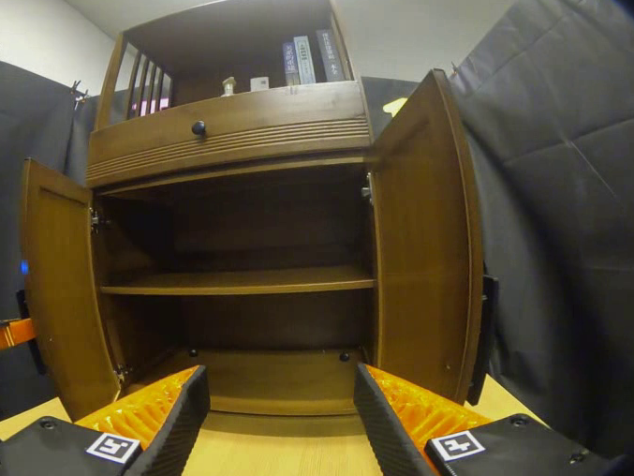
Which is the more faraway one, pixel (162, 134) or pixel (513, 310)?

Pixel (513, 310).

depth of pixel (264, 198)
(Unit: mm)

Approximately 826 millimetres.

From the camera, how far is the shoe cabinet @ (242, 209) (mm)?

Approximately 829 millimetres.

